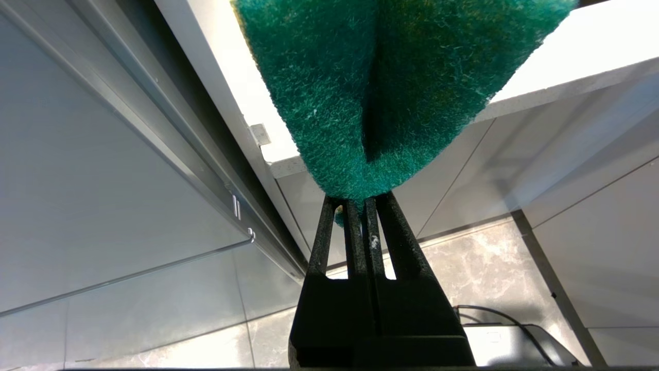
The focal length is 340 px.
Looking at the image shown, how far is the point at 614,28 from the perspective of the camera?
1.417 ft

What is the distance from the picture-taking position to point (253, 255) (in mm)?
469

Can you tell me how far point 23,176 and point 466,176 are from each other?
0.670 m

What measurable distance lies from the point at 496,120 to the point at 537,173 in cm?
35.9

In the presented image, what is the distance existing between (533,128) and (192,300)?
682 mm

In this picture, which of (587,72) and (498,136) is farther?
(498,136)

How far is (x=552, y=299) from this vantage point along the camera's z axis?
40.09 inches

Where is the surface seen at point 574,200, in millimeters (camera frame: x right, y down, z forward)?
(612, 28, 835)

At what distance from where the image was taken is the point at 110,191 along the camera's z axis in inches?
9.85

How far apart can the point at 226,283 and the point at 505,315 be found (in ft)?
2.767

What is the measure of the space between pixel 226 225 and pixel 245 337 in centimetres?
84.6

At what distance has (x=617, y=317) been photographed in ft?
2.733

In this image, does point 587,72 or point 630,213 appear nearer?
point 587,72

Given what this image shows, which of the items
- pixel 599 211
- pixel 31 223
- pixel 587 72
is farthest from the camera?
pixel 599 211

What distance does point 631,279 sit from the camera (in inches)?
29.93

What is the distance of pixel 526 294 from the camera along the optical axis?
103.1 centimetres

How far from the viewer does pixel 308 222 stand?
0.617 m

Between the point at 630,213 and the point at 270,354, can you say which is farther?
the point at 270,354

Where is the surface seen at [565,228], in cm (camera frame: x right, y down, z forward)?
(63.3, 10.3, 89.6)

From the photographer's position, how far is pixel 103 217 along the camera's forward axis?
281 mm

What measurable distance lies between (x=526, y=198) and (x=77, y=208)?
3.360ft

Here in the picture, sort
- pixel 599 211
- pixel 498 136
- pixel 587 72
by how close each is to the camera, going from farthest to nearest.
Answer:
1. pixel 599 211
2. pixel 498 136
3. pixel 587 72

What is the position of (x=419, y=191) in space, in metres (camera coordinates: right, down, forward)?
(0.184, 0.004, 0.692)
